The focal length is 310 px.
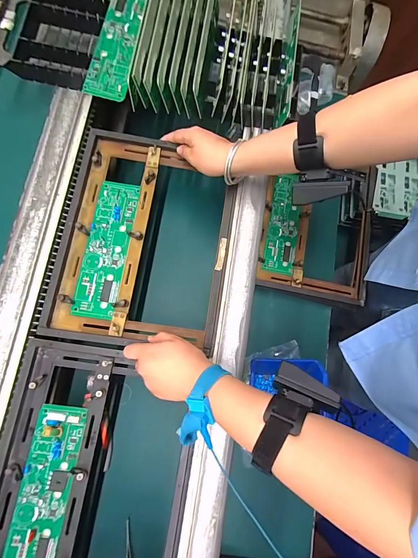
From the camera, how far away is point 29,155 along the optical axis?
61.0 centimetres

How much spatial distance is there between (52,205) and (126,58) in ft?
0.759

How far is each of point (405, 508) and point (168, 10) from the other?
2.019ft

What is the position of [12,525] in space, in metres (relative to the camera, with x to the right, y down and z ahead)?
(-0.223, 0.285, 0.382)

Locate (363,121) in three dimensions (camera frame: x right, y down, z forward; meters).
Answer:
(0.162, -0.162, 0.306)

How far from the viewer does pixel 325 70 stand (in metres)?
0.616

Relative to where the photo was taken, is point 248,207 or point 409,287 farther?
point 248,207

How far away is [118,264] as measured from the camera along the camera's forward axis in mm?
440

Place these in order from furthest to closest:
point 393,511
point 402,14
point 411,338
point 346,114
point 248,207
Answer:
point 402,14 → point 248,207 → point 411,338 → point 346,114 → point 393,511

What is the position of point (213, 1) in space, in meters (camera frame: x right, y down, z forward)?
(0.011, -0.393, 0.447)

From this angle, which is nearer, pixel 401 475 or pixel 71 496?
pixel 401 475

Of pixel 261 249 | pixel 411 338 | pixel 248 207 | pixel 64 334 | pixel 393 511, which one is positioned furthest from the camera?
pixel 261 249

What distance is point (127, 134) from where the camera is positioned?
1.549ft

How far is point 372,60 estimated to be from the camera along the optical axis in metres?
0.653

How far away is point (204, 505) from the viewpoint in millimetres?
378

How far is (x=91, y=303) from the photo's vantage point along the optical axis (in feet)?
1.415

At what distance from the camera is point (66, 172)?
0.467m

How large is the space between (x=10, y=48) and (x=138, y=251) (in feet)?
1.100

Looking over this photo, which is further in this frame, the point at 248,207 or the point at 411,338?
the point at 248,207

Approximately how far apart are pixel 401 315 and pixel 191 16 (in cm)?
49.6

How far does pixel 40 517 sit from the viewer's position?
1.259ft

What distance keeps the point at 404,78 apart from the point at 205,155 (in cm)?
23.4

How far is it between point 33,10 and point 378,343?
2.220 feet
